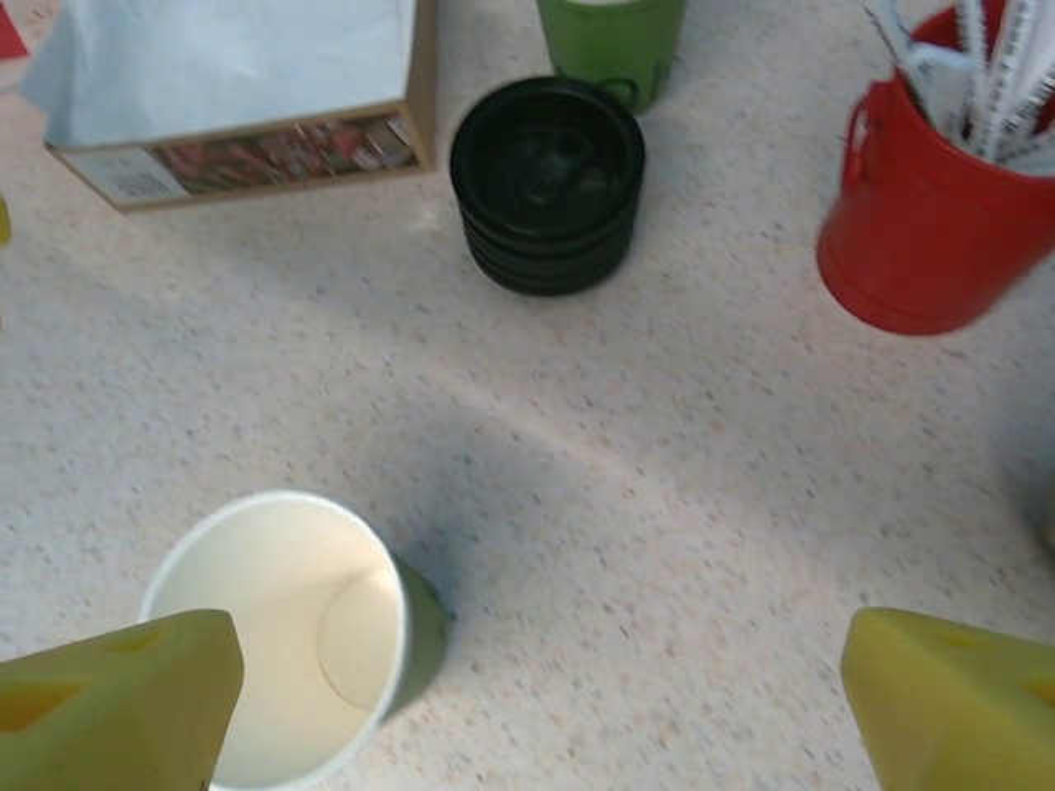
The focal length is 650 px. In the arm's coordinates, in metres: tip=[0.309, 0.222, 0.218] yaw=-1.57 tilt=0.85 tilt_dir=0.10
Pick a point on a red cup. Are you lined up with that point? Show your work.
Red cup: at (932, 229)
Going straight down, the gripper lands at: (591, 658)
Error right in the image ~ 0.141 m
Error up in the image ~ 0.153 m
Image right, in the arm's axes = (cos(yaw), sin(yaw)) = (cos(-1.57), sin(-1.57)) = (0.001, -1.000)
Image up, in the arm's axes = (-sin(yaw), cos(yaw)) = (1.000, 0.001)
Move = error right * image right + error up * image up = 0.141 * (0.001, -1.000) + 0.153 * (1.000, 0.001) = (0.153, -0.141) m
New position = tip + move = (0.309, 0.222) + (0.153, -0.141) = (0.462, 0.081) m
Distance to move = sqrt(0.153**2 + (-0.141)**2) = 0.208 m
Lined up (within 0.02 m)? 0.208 >= 0.02, so no
